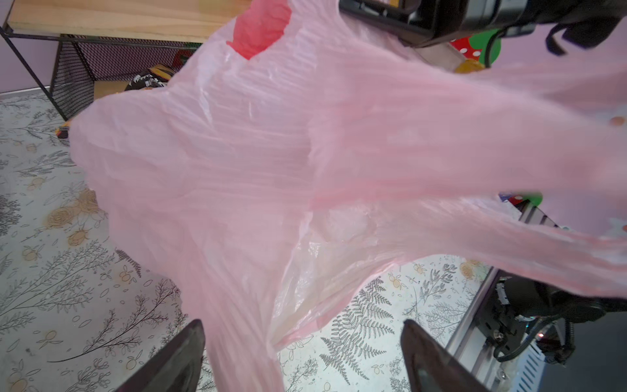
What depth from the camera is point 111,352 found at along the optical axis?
243 mm

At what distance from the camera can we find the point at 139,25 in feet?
0.840

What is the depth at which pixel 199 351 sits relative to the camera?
87 millimetres

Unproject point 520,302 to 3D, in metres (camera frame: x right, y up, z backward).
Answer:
(0.362, -0.151, -0.365)

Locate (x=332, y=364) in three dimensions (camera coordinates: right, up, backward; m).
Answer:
(0.038, -0.196, -0.290)

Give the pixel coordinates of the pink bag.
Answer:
[237,153]

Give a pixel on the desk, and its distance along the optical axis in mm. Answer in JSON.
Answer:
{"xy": [51, 271], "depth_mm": 264}

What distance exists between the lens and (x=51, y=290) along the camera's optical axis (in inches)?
10.08

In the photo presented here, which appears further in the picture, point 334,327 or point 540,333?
point 540,333

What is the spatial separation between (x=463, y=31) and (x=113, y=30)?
336 mm

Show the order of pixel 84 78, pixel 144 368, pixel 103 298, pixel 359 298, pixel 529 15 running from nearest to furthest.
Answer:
pixel 144 368, pixel 529 15, pixel 103 298, pixel 359 298, pixel 84 78

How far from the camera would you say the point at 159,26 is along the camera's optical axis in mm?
265

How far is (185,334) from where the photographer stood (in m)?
0.083

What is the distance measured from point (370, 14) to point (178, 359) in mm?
189

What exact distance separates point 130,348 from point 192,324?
9.73 inches

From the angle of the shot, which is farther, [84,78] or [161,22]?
[84,78]

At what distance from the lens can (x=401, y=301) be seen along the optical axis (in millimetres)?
355

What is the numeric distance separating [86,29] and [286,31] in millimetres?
256

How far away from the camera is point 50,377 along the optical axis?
22.3 centimetres
